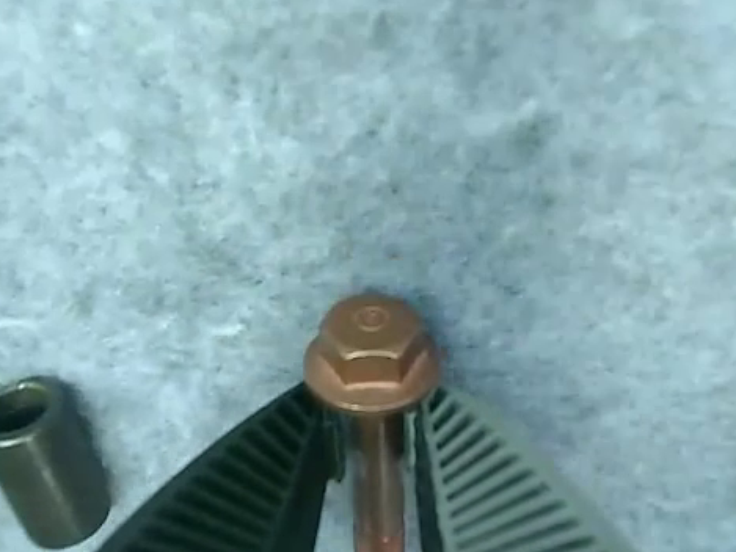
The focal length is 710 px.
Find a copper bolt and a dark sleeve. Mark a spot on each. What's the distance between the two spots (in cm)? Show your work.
Copper bolt: at (374, 378), depth ≈ 10.1 cm
Dark sleeve: at (38, 457), depth ≈ 12.9 cm
Offset in the image plane ≈ 6.4 cm
Depth offset = 12.9 - 10.1 = 2.8 cm
Straight-line distance = √(offset in the image plane² + depth offset²) = √(6.4² + 2.8²) = 7.0 cm
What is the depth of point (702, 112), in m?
0.09
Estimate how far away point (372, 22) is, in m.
0.09
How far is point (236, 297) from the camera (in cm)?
11.8
